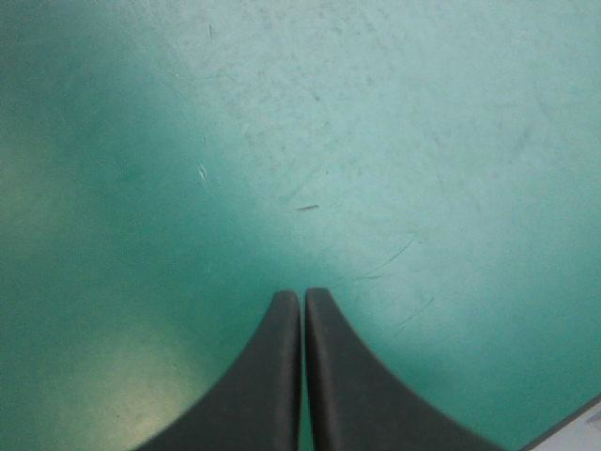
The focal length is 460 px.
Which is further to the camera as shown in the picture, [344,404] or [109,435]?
[109,435]

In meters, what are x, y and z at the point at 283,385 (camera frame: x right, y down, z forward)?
(-0.002, 0.030, 0.075)

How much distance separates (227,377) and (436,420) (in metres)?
0.034

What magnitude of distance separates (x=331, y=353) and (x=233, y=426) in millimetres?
26

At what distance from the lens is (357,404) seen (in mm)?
69

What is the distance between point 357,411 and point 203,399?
0.024 m

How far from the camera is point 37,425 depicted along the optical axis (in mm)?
182

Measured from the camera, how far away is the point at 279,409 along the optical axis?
68 millimetres

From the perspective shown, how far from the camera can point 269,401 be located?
2.77 inches

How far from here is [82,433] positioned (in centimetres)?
18.1

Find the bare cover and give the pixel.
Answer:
(301,293)

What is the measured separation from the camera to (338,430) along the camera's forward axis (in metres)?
0.061

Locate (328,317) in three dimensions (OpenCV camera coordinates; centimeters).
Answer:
(0.7, 2.4, 9.9)

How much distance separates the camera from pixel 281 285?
18.8cm

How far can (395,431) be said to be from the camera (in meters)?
0.061
